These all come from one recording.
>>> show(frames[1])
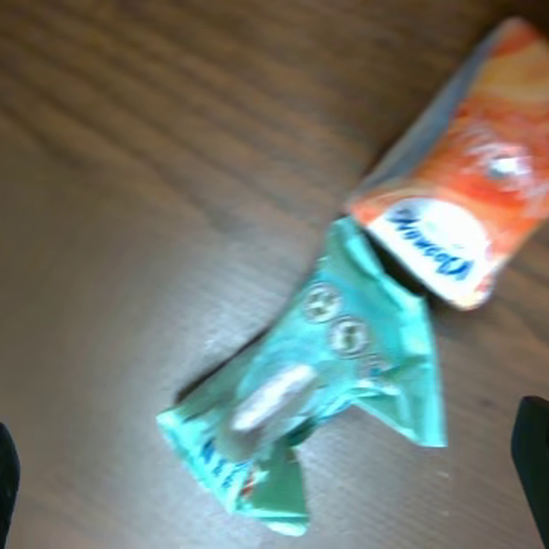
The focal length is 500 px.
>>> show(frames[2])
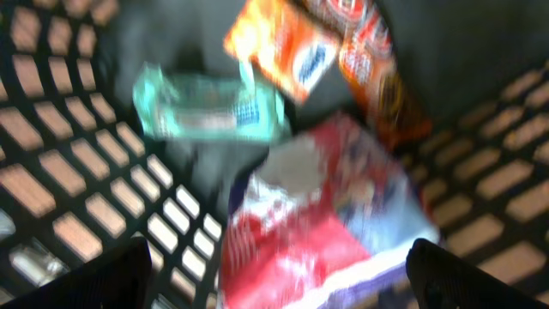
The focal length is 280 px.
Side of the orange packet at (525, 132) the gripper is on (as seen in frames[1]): left
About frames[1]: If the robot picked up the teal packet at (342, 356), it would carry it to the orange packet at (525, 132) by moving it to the right in the frame.
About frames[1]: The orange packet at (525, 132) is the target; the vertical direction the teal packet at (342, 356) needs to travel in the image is up.
